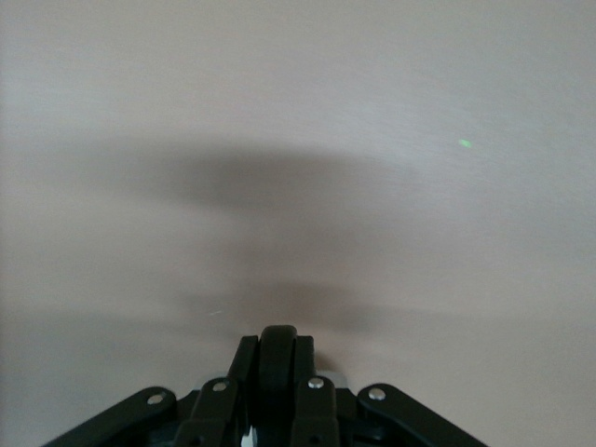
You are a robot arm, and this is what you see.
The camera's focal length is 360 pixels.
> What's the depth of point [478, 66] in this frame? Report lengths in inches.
Roughly 7.8 in from the viewpoint.
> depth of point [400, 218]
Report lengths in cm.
I'd say 21.7 cm.
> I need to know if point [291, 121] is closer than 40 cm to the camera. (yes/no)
yes
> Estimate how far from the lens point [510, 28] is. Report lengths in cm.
Looks like 19.3 cm.
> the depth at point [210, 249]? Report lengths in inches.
It's roughly 9.0 in from the lens.
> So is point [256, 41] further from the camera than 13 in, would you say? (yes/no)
no
